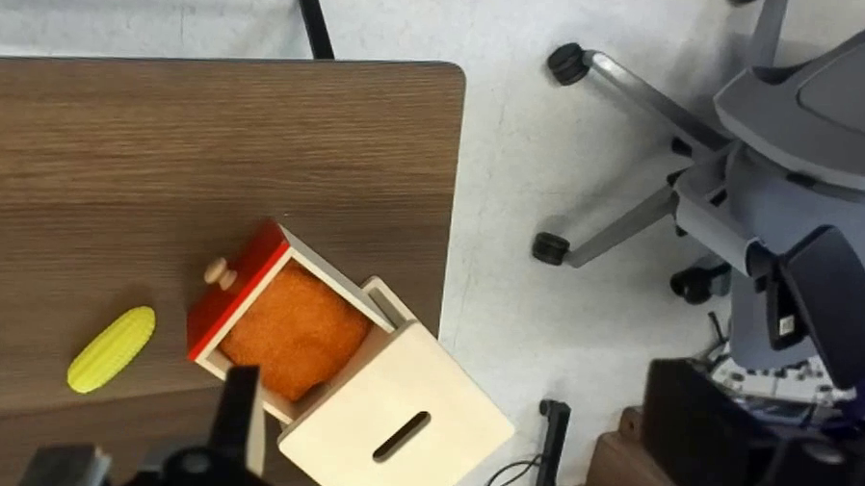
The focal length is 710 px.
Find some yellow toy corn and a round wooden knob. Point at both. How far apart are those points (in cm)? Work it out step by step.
Yellow toy corn: at (117, 345), depth ~ 58.1 cm
Round wooden knob: at (219, 275), depth ~ 54.5 cm
Difference in the image plane ~ 10.6 cm
Depth difference = 58.1 - 54.5 = 3.6 cm
Distance = sqrt(difference in the image plane**2 + depth difference**2) = sqrt(10.6**2 + 3.6**2) = 11.2 cm
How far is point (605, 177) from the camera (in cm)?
155.3
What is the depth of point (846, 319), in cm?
89.6
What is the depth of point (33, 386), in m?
0.604
